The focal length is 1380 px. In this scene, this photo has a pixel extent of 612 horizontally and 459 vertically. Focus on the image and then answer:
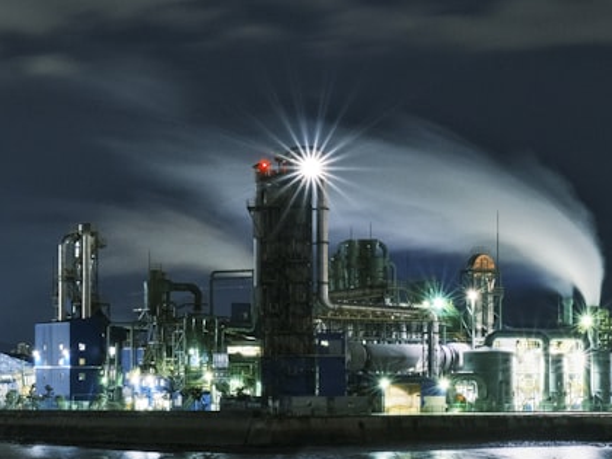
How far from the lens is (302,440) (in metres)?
77.2

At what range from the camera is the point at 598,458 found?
6626 centimetres

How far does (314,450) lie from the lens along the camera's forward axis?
236ft

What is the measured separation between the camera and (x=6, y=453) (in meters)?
70.5

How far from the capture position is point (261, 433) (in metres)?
76.2

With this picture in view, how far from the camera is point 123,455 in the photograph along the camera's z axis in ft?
226
